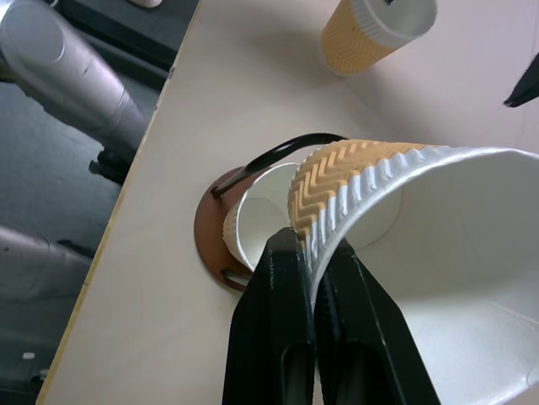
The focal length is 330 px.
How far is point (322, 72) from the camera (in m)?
0.333
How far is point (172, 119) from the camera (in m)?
0.279
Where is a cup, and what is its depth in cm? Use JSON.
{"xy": [364, 31], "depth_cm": 27.2}
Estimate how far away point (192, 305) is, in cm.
26.9
